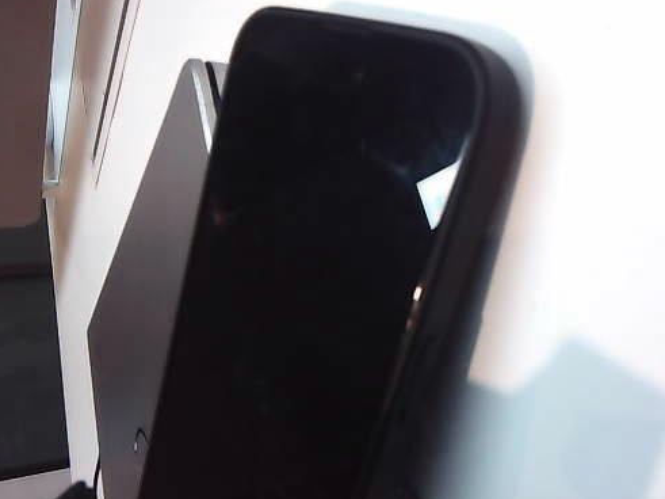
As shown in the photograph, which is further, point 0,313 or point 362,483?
point 0,313

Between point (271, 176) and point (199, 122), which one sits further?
point (199, 122)

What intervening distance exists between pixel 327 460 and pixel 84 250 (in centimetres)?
54.5

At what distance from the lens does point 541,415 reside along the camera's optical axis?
0.331ft

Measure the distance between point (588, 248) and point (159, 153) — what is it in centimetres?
17.4

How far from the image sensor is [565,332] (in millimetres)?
96

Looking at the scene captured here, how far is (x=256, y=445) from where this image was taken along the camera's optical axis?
5.43 inches

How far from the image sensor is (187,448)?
0.166 m

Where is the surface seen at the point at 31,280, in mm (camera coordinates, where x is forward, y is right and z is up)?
(2700, -1342, -136)

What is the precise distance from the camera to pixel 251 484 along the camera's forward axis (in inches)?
5.45

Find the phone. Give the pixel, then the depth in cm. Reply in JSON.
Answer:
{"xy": [310, 296], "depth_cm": 12.4}

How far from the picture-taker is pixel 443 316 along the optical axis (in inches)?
4.10

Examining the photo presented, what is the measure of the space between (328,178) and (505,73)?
0.128 feet

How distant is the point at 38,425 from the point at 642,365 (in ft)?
8.892

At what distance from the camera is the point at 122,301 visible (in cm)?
31.2

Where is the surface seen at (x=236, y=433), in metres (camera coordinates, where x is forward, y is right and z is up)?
(0.146, -0.023, -0.044)

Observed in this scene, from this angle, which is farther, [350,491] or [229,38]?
[229,38]

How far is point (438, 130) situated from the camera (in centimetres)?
10.0
